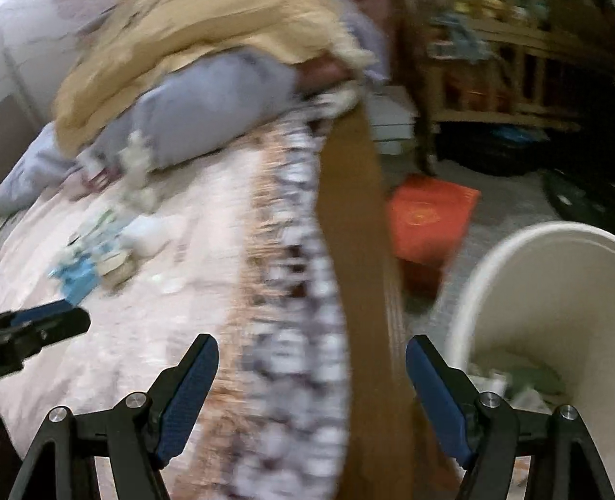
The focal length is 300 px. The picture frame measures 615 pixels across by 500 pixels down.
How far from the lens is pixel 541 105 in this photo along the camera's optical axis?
663 mm

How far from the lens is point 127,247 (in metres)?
0.310

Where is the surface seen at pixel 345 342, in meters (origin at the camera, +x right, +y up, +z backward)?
(0.025, -0.061, -0.188)

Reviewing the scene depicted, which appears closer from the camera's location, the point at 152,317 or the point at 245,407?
the point at 245,407

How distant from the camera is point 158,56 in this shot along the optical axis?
338mm

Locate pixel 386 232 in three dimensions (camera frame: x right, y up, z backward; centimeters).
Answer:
(6.6, 1.5, -24.4)

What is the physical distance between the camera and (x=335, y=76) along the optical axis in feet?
1.270

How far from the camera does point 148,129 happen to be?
0.343 m

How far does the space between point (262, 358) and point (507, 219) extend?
897 millimetres

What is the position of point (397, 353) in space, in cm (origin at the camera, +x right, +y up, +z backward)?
(5.7, -6.6, -17.6)

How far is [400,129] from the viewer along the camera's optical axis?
3.063 feet

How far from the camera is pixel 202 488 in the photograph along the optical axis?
0.422 ft

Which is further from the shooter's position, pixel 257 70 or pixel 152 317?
pixel 257 70

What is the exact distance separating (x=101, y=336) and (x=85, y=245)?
182mm

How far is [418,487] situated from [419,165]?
103.5 cm

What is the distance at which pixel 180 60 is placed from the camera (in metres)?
0.321

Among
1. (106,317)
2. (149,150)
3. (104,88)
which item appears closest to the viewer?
(106,317)

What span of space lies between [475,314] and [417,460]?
10.4 cm

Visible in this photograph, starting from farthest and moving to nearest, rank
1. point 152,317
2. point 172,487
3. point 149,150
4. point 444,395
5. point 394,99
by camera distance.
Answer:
point 394,99 → point 149,150 → point 152,317 → point 172,487 → point 444,395

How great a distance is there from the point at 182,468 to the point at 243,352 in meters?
0.092

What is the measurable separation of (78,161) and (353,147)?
22.75 inches

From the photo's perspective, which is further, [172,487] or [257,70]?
[257,70]

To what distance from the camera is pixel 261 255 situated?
24.5 cm
